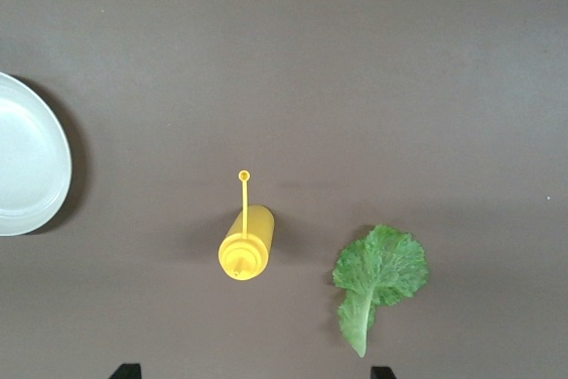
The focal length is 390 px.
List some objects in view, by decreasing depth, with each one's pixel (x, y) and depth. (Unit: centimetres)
green lettuce leaf: [387, 266], 50.3 cm
yellow squeeze bottle: [244, 253], 36.1 cm

